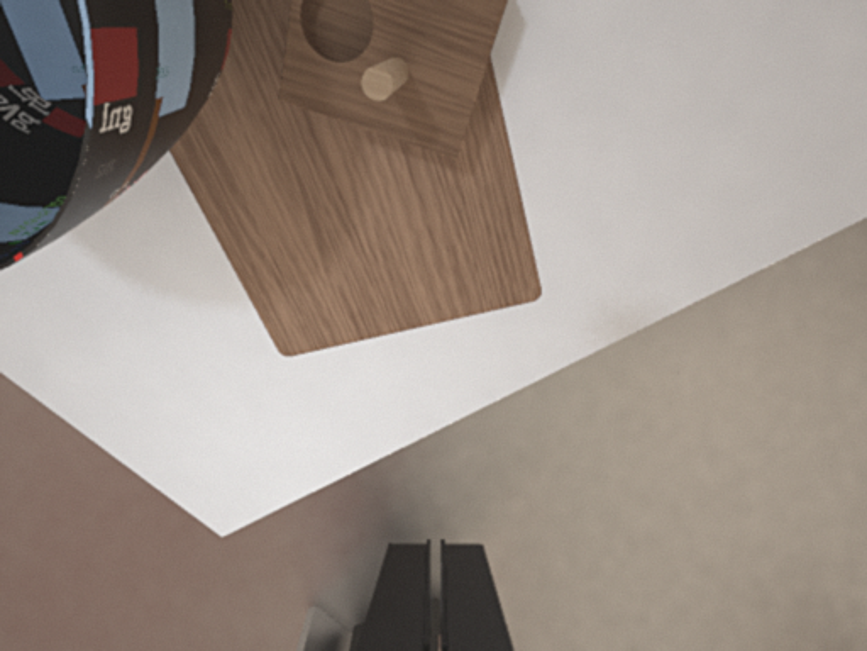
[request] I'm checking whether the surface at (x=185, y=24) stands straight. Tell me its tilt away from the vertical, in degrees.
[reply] 8 degrees
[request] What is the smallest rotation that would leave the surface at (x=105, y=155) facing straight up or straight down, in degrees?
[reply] 88 degrees
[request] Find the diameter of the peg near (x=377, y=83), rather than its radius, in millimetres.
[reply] 14 mm
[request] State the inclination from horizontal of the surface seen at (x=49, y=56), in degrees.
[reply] 0 degrees
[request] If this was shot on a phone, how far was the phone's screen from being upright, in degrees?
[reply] 59 degrees
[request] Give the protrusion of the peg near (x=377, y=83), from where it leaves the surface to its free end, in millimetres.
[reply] 62 mm
